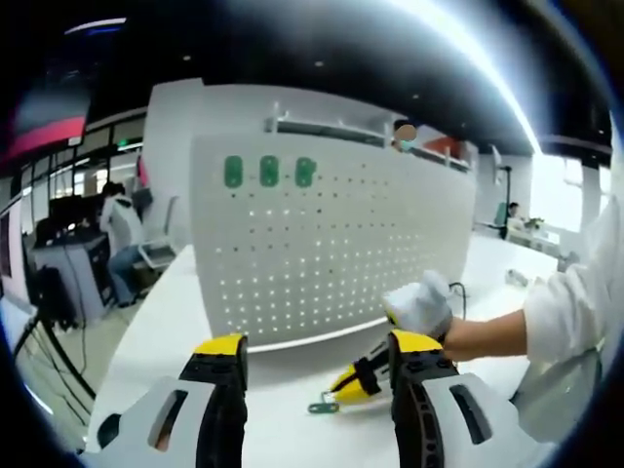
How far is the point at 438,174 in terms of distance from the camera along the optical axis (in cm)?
40.3

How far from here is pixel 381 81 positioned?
2.13 metres

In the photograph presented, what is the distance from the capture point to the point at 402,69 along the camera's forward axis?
69.98 inches

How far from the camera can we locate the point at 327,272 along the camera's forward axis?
35.2 cm

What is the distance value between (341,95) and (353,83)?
0.36 metres

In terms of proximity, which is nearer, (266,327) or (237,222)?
(237,222)

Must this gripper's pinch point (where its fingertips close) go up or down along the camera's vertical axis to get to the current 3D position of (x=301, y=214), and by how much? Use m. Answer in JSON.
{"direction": "up", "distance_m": 0.087}

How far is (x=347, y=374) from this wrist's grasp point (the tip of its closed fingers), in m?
0.18

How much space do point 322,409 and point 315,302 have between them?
0.617ft

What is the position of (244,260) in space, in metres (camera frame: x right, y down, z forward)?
(-0.105, 0.033, 0.295)

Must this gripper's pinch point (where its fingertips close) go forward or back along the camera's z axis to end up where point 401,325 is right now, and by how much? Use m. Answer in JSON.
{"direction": "forward", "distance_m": 0.077}

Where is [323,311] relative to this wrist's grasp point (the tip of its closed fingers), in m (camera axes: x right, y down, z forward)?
(0.018, 0.086, 0.246)

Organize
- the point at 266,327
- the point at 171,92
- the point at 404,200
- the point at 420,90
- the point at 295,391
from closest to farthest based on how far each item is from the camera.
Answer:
1. the point at 295,391
2. the point at 266,327
3. the point at 404,200
4. the point at 171,92
5. the point at 420,90

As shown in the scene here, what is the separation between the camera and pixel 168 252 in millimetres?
1575

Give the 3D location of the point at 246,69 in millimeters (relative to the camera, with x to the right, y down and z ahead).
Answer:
(-855, -2095, 1834)

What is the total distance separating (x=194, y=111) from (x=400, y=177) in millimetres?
2749

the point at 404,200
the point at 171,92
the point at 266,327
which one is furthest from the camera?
the point at 171,92

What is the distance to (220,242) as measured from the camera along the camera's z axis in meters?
0.28

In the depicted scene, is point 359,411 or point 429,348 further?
point 359,411

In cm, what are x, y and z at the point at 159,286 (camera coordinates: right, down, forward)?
(-50.8, 15.6, 52.4)

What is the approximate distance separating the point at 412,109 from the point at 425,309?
3.79 metres

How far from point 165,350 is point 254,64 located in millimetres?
2776

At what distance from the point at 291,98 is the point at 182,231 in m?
2.31

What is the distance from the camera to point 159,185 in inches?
77.32

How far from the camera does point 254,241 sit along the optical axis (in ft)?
0.96

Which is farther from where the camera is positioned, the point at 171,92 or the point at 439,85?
the point at 439,85

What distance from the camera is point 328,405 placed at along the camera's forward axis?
8.88 inches
